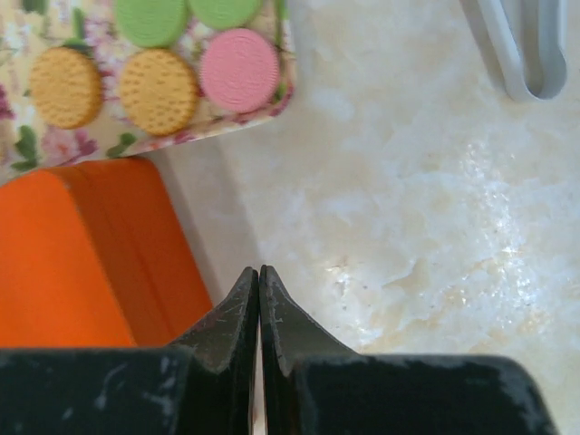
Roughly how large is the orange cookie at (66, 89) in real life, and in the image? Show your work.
Physical size ~ 4.8 cm
Edge pixels: (66, 47), (66, 128)
Size in pixels = 128 - 47 = 81 px
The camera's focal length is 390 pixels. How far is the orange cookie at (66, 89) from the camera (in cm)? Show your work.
Depth = focal length * physical size / size in pixels = 390 * 4.8 / 81 = 23.1 cm
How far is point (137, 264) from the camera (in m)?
0.201
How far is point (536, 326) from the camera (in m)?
0.212
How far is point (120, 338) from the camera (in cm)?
18.3
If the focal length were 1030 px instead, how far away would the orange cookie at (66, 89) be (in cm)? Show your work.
Depth = focal length * physical size / size in pixels = 1030 * 4.8 / 81 = 61.0 cm
